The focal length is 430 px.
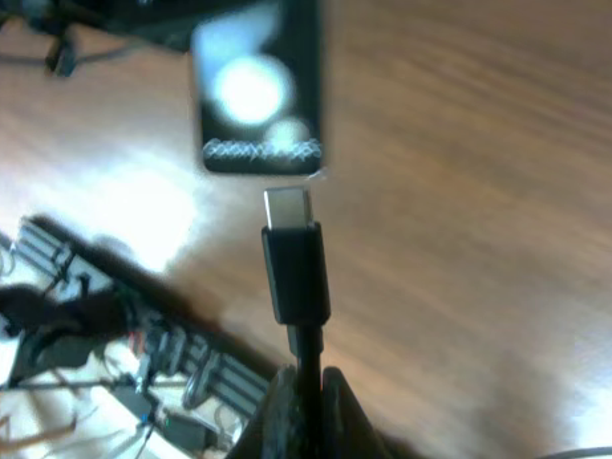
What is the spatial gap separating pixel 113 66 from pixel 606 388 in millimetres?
574

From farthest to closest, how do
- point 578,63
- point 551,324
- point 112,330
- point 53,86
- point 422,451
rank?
point 53,86 → point 112,330 → point 422,451 → point 551,324 → point 578,63

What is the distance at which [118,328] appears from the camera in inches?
18.68

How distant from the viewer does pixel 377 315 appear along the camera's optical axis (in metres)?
0.397

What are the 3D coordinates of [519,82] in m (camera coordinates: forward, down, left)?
(0.322, -0.111, -0.162)

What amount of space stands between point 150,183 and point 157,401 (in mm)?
252

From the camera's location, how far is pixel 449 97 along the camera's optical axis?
0.345 m

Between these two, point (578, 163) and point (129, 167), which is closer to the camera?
point (578, 163)

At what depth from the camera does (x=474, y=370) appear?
1.196 ft

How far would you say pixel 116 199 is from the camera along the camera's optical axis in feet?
1.716

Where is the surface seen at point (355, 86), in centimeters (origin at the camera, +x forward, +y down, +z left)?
(37.7, -12.5, -4.3)

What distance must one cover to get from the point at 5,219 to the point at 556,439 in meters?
0.720

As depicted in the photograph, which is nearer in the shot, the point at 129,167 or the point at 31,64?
the point at 129,167

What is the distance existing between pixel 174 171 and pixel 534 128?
354 mm

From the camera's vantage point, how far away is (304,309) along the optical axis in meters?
0.087

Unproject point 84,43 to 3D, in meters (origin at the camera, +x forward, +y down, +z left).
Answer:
(0.511, -0.220, 0.261)

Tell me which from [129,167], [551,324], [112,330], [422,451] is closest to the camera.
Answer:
[551,324]

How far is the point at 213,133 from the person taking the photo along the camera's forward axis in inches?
8.98

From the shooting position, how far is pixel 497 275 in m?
0.347

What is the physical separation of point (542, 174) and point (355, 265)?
17.2 centimetres

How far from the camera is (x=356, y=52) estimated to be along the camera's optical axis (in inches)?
14.68

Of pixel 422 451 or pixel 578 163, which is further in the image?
pixel 422 451

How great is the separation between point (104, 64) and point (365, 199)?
0.351 metres
